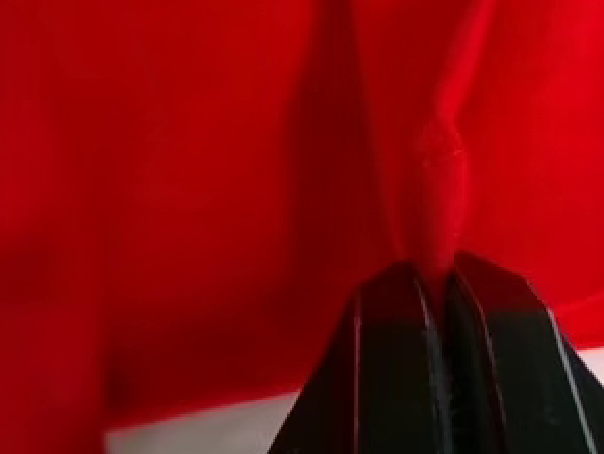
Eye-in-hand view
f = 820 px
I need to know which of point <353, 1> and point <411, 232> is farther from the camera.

Point <353, 1>

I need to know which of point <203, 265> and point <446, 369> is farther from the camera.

Point <203, 265>

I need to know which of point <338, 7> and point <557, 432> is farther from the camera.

Point <338, 7>

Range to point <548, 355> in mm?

Around 69 millimetres

